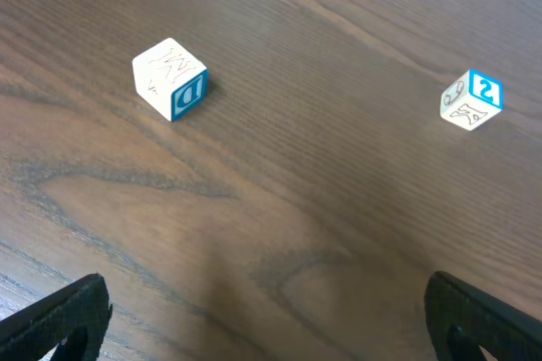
<question>The block at [170, 73] closer than 3 inches to the fingertips? Yes or no?</question>
<answer>no</answer>
